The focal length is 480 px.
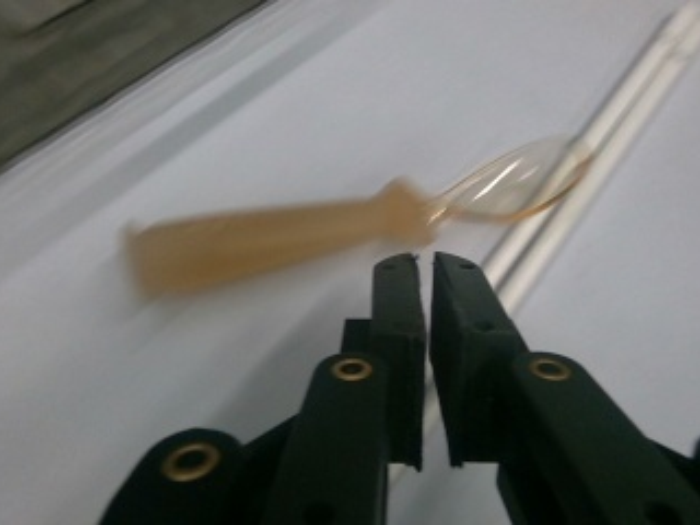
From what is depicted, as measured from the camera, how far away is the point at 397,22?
0.611 ft

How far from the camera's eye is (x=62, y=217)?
0.146m

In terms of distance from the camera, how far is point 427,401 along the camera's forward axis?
0.107 m

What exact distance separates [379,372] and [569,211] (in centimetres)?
11.3

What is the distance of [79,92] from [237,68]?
5.1 centimetres

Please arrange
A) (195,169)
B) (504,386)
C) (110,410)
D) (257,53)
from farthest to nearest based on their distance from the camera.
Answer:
(257,53), (195,169), (110,410), (504,386)

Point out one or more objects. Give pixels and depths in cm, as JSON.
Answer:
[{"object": "amber spoon", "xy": [278, 235], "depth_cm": 13.0}, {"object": "white chopsticks", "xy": [617, 103], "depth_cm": 17.1}]

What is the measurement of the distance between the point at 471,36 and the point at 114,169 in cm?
13.9

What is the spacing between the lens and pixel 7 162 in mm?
148

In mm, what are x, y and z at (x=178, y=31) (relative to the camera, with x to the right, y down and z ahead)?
(-58, -79, 165)

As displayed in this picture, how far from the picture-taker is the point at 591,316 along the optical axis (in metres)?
0.134

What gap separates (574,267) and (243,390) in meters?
0.102

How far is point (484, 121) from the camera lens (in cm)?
16.5

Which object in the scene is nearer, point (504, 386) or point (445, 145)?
point (504, 386)

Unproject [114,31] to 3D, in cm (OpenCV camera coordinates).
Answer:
(-7.1, -7.0, 14.7)

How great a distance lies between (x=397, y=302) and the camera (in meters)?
0.082

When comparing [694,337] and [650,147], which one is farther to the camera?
[650,147]

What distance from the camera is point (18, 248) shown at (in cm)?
14.1
